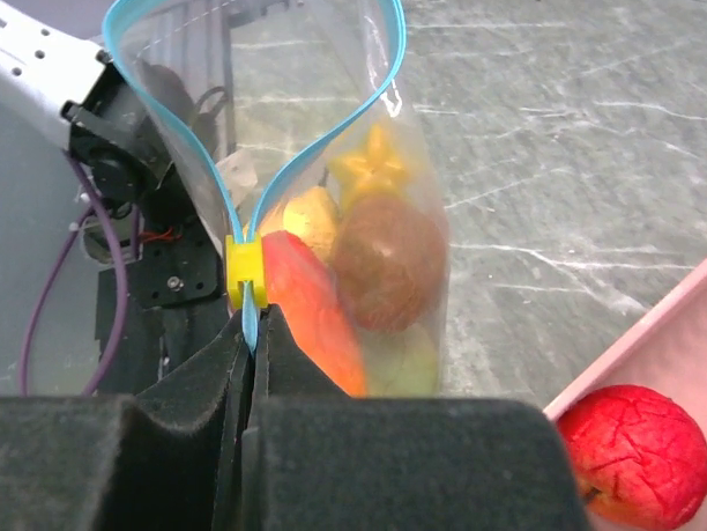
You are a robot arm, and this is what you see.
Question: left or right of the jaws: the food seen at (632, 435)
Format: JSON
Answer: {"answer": "right"}

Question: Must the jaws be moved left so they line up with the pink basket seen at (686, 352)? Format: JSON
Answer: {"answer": false}

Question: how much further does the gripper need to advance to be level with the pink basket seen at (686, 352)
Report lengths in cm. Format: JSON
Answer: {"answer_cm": 6.7}

